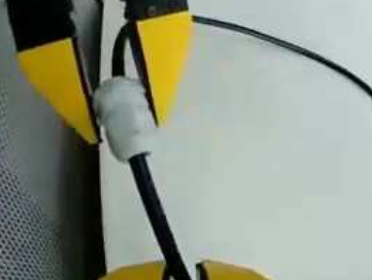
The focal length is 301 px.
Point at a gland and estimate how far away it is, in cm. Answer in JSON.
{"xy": [121, 110], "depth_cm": 10.4}
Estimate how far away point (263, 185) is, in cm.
21.1
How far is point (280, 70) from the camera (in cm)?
26.7
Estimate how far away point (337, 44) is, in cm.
30.3
